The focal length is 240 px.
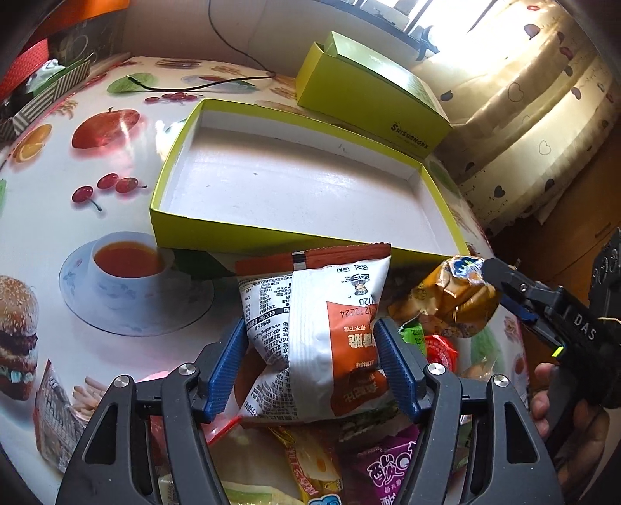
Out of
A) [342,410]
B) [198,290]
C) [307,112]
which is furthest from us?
[307,112]

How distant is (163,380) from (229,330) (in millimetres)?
38

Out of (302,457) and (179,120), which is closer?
(302,457)

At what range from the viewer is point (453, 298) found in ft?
0.469

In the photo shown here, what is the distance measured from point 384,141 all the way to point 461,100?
1.295 ft

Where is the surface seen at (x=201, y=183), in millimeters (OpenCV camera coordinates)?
(-82, -59, 162)

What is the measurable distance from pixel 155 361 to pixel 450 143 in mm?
711

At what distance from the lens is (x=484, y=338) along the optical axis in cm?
21.3

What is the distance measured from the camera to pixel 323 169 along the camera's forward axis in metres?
0.230

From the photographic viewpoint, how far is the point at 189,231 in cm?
12.1

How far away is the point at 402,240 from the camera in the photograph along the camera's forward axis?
0.225 meters

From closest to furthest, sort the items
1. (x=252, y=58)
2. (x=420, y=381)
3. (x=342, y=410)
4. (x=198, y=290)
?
(x=420, y=381) < (x=342, y=410) < (x=198, y=290) < (x=252, y=58)

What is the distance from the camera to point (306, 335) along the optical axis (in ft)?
0.291

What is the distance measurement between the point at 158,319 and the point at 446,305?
18.6 centimetres

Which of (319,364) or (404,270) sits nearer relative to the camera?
(319,364)

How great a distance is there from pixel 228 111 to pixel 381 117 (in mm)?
260

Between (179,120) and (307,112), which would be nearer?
(179,120)

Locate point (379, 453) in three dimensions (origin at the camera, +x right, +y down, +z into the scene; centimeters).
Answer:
(3.9, 10.5, 9.4)

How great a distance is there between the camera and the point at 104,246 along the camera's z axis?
112 millimetres

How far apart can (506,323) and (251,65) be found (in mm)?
701

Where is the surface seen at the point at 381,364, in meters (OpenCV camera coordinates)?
(0.031, 0.044, 0.092)

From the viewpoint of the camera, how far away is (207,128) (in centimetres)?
19.5

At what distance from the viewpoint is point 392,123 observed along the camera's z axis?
1.113 feet
